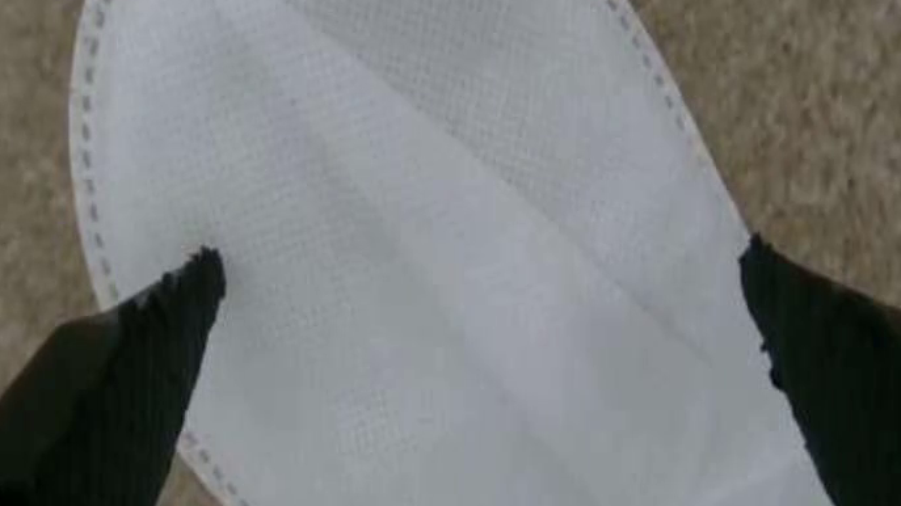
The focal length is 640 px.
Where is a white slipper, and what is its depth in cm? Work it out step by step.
Location: (487, 407)
Endpoints: (196, 469), (729, 198)
Size in the image = √((729 - 196)² + (469 - 198)²) = 598 px
True size ≈ 12.2 cm
Depth = focal length × true size / size in the image = 640 × 12.2 / 598 = 13.1 cm
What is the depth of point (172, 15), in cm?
12.1
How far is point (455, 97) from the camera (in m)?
0.126
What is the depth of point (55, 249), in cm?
13.1
